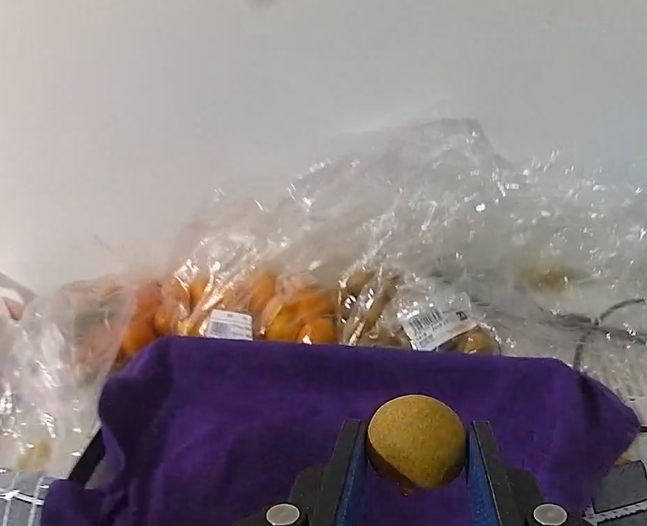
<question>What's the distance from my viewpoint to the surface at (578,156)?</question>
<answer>324 mm</answer>
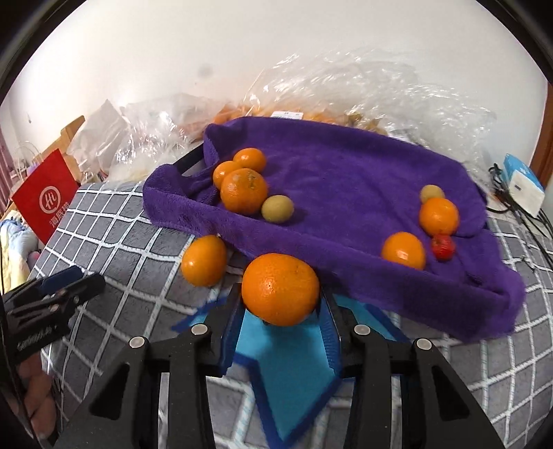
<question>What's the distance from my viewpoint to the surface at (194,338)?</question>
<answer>69 mm</answer>
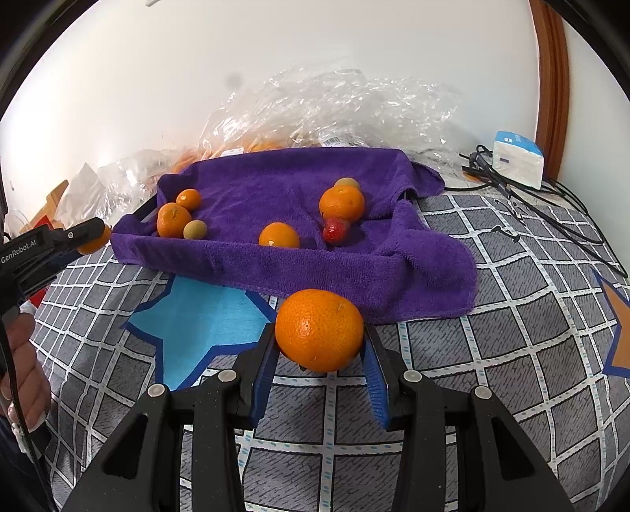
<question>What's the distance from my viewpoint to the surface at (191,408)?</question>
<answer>62 mm</answer>
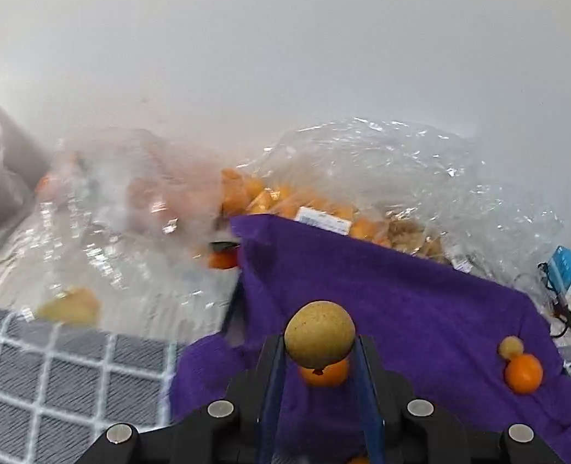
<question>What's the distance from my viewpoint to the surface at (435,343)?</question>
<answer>271 mm</answer>
